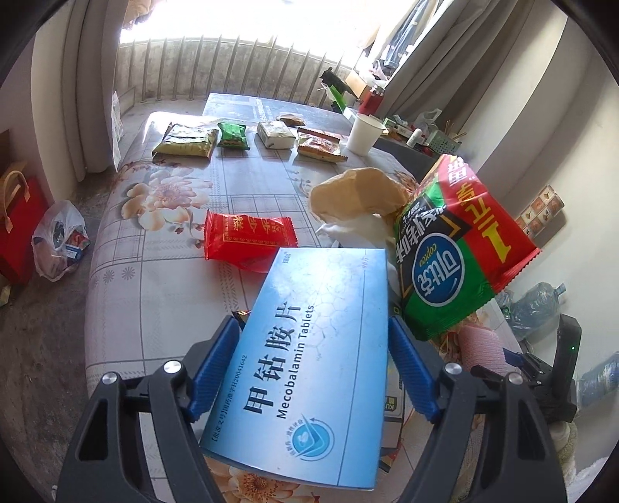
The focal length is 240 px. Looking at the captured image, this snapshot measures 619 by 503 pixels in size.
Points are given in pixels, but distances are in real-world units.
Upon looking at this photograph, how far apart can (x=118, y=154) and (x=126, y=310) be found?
116.5 cm

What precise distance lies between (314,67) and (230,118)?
1.67m

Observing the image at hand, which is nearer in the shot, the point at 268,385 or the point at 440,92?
the point at 268,385

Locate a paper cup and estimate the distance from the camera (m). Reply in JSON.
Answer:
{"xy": [363, 133], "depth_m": 0.458}

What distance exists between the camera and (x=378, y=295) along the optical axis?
12.1cm

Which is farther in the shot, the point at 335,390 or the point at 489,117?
the point at 489,117

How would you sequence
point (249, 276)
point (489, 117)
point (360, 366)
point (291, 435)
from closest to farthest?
point (291, 435)
point (360, 366)
point (249, 276)
point (489, 117)

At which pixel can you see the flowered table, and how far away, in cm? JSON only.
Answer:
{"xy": [162, 293], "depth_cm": 18.6}

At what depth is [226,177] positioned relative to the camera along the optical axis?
312mm

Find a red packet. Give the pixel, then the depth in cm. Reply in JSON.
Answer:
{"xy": [247, 240], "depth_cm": 22.4}

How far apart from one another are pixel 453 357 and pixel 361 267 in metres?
0.23

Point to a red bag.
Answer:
[19, 224]

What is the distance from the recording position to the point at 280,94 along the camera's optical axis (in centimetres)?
174.7

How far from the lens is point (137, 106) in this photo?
125.9 cm

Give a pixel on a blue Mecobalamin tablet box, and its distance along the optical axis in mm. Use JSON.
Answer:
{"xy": [309, 360], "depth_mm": 95}

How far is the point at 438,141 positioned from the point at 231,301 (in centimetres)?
131.7

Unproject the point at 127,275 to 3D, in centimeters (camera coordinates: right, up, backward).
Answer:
(-17.6, -1.4, -18.1)

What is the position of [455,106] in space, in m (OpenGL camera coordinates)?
(0.901, 0.950, -1.039)

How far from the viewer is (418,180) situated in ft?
3.77

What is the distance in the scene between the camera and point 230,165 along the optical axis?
33.1cm

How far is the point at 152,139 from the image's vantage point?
12.53 inches

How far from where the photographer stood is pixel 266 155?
0.38m

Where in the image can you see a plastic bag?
(58, 243)
